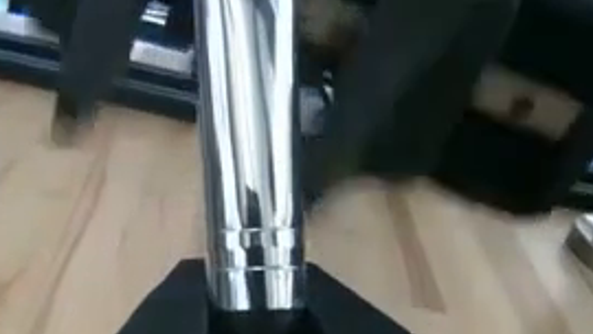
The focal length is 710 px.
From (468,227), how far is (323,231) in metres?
0.142

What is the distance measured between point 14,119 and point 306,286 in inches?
20.59

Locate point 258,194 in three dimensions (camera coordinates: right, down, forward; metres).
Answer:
(-0.005, 0.003, 0.091)

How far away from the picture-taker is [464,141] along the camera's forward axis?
0.651 feet

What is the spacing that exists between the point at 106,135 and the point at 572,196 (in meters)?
0.431

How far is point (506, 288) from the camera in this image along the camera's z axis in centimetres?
53.6

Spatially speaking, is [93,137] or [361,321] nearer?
[361,321]

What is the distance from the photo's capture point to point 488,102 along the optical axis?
19.2 centimetres

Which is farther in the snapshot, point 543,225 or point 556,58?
point 543,225

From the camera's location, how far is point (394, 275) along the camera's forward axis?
1.674ft

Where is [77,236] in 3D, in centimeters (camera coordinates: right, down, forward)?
(-14.0, 4.4, 44.2)

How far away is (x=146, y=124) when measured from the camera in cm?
62.0

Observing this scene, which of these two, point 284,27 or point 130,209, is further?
point 130,209

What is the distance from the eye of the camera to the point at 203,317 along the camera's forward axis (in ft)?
0.277

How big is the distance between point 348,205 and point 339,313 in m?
0.498

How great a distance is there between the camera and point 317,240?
524 millimetres

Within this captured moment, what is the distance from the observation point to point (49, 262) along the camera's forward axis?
411 millimetres

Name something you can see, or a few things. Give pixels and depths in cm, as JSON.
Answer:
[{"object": "brush", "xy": [247, 102], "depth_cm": 9.1}]
